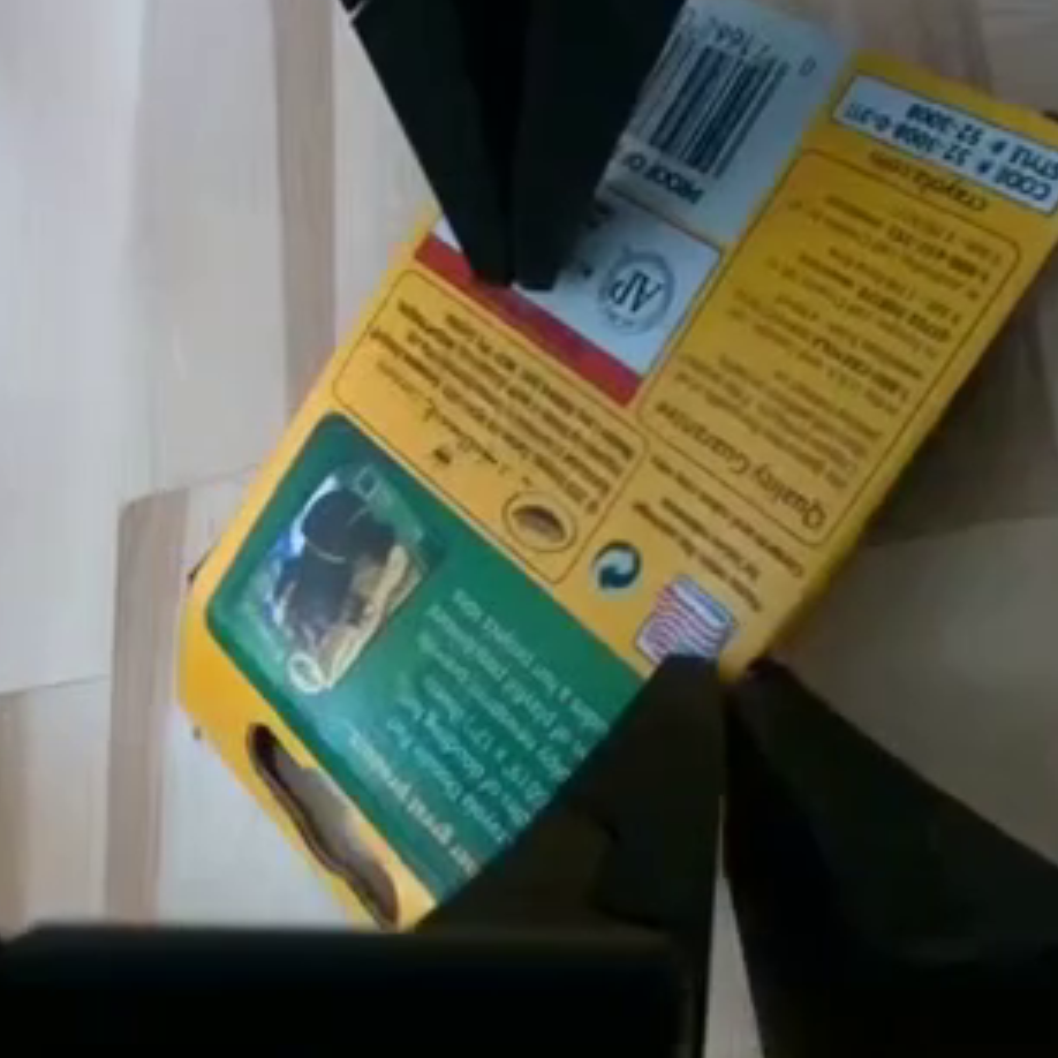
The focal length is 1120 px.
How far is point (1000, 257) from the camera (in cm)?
10.0
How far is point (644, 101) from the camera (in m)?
0.123
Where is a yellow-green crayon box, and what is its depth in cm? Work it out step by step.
Location: (582, 471)
Edge pixels: (311, 852), (864, 57)
Apparent size = √((864 - 311)² + (852 - 57)²) = 968 px
Physical size ≈ 10.4 cm
Distance from the camera = focal length × physical size / apparent size = 1120 × 10.4 / 968 = 12.0 cm
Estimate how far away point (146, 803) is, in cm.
15.8
